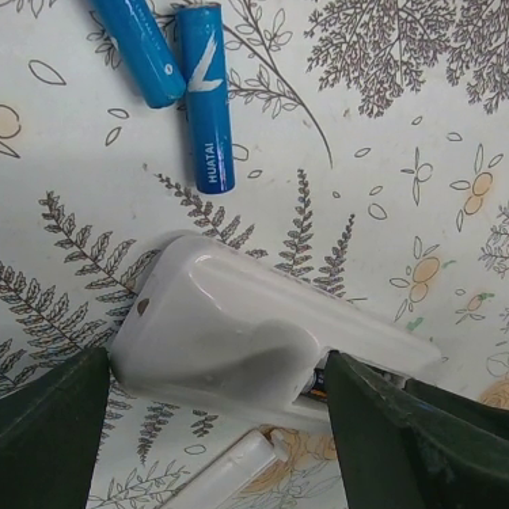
**Which is closer to the end-of-arm tool, the white remote control or the battery cover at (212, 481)?**
white remote control

